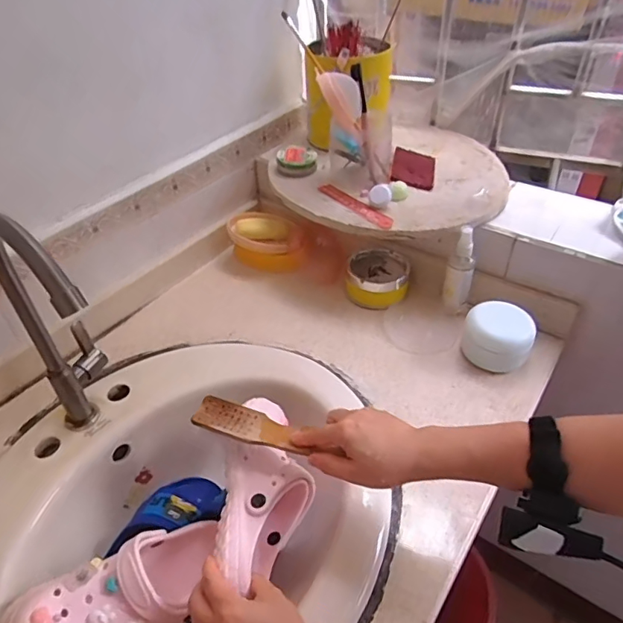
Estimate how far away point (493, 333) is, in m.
0.662
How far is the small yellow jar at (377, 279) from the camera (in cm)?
80.9
